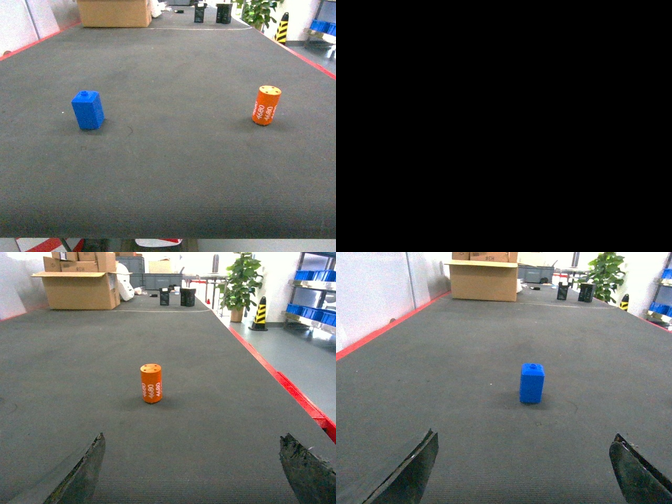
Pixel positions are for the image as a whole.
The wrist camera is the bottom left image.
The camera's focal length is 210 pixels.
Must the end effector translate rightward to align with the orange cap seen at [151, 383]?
No.
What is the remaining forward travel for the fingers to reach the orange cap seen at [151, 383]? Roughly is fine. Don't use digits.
Three hundred four millimetres.
